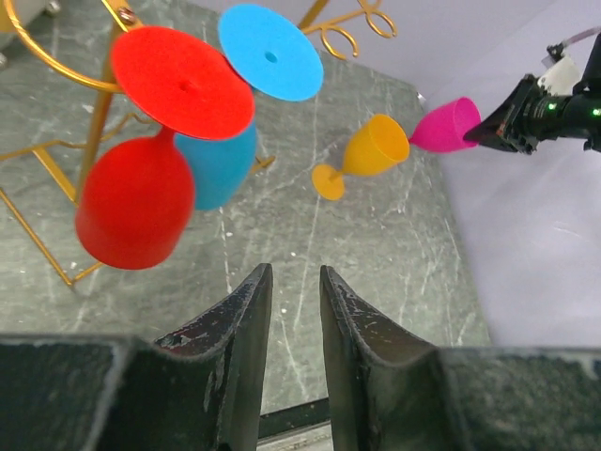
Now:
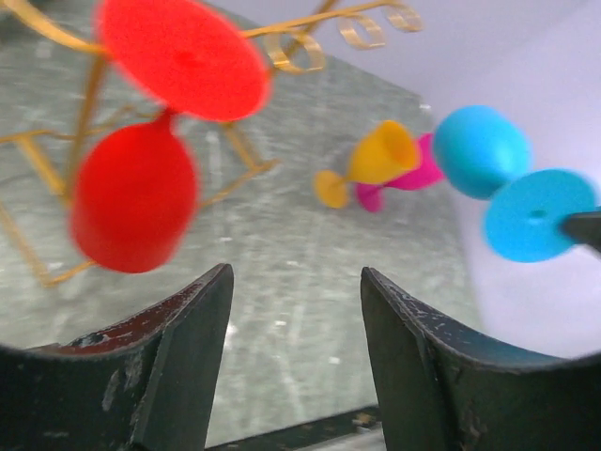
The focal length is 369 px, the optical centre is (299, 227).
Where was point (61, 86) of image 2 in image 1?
[69, 98]
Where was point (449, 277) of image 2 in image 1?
[446, 262]
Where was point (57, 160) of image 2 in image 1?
[70, 167]
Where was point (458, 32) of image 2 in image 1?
[448, 22]
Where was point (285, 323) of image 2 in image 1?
[287, 311]
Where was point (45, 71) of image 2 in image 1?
[53, 84]
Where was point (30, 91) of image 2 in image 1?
[41, 104]
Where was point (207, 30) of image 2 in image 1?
[199, 59]
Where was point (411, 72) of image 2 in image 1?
[404, 63]
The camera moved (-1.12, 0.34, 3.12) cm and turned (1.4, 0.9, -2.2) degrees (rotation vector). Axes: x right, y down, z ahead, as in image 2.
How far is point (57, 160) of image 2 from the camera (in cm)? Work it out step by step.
Same point in image 1: (70, 167)
Lens distortion: small
With the camera's turn undone = (70, 167) rotated by (-1.4, -0.9, 2.2) degrees = (65, 167)
Parallax in x = 65 - 57 = 8 px, too small to triangulate
Estimated depth ~ 42.8 cm
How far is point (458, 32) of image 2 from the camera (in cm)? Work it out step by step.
Same point in image 1: (448, 22)
Lens distortion: small
With the camera's turn undone = (448, 22) rotated by (-1.4, -0.9, 2.2) degrees = (447, 40)
Parallax in x = 447 - 458 = -11 px
Pixels from centre = 447 - 299 = 148 px
Depth = (focal length * move right - pixels from centre * move ahead) / parallax = (369 * (-1.12) - 148 * 3.12) / (-11) = (-413.28 - 461.76) / (-11) = -875.04 / (-11) = 79.5 cm
